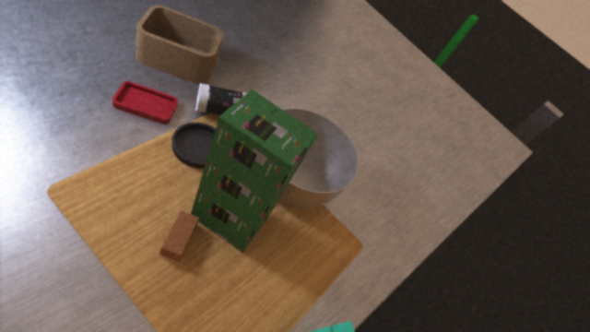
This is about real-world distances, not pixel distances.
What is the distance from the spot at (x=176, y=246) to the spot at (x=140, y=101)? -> 294 millimetres.
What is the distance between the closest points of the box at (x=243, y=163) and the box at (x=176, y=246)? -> 5 millimetres.
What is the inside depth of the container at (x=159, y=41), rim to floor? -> 63 millimetres.
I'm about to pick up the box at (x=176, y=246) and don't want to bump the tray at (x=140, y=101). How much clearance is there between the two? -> 188 millimetres.
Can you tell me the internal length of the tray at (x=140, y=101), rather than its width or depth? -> 89 millimetres.
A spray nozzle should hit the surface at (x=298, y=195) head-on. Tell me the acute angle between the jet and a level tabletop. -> 4°.
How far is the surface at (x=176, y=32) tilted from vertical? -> 0°.
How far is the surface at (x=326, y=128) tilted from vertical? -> 4°.
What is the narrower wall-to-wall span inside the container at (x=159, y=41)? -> 90 millimetres.
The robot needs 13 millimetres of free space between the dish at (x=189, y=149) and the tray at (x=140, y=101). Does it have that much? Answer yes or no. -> Yes.
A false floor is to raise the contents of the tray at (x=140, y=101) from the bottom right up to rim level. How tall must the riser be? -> 8 millimetres.
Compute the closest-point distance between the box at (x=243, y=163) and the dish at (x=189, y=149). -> 40 millimetres.
